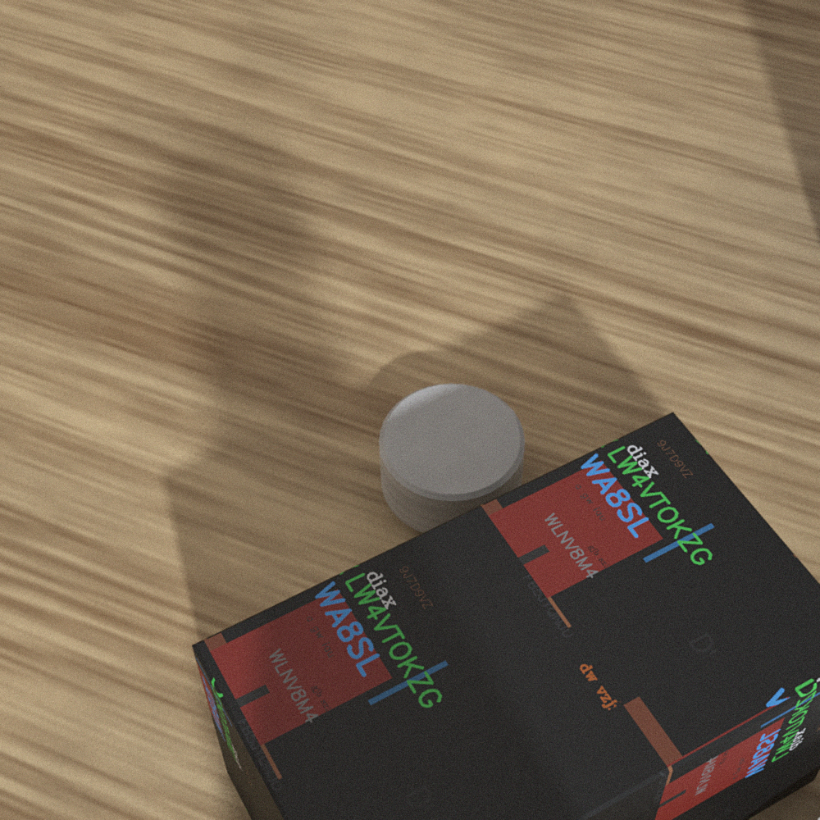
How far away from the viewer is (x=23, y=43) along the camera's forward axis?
1.748ft

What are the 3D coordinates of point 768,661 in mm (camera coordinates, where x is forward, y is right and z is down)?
(302, 74, 52)

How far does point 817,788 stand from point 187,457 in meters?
0.192

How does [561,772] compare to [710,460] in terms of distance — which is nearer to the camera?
[561,772]

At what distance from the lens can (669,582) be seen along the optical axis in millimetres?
314

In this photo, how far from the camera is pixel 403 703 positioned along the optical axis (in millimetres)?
297

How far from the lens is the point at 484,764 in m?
0.289

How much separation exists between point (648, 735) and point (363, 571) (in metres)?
0.069

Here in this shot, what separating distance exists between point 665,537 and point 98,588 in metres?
0.159

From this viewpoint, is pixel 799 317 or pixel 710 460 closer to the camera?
pixel 710 460

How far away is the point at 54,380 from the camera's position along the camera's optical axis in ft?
1.432

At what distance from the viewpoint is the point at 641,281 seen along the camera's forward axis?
0.457m

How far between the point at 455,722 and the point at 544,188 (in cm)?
23.5

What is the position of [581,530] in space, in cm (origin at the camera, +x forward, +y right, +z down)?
(32.2, 3.8, 2.7)

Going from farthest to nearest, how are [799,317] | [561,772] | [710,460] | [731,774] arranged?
[799,317]
[710,460]
[731,774]
[561,772]

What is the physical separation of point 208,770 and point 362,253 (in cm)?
17.8

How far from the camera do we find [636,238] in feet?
1.537

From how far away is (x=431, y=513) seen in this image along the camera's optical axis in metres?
0.391

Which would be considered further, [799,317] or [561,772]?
[799,317]

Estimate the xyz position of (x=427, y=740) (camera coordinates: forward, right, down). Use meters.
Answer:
(0.292, 0.004, 0.066)

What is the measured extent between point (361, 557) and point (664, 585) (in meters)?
0.108

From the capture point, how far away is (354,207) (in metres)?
0.479

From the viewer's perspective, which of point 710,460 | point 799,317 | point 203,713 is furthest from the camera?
point 799,317
